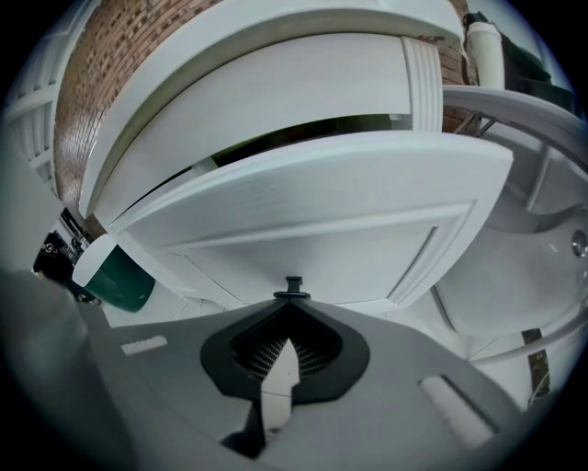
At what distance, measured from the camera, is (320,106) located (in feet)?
0.363

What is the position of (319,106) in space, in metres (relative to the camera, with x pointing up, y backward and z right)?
(0.126, -0.111, 0.026)

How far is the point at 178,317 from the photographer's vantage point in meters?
0.698

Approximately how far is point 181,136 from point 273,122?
0.121m

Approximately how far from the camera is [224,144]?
0.463 feet

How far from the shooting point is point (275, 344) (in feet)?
0.275

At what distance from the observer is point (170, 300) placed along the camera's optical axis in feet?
2.679

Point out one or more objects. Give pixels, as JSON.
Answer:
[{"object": "small dark knob", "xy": [294, 283]}]

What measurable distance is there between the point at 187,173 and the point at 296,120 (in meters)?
0.168

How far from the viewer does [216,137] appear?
0.134 m

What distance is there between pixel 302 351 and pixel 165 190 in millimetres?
295

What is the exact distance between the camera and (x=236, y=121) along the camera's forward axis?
123 millimetres

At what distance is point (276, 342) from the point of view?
0.085 m

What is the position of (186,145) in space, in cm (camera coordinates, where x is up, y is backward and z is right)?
(11.1, -13.7, -13.8)
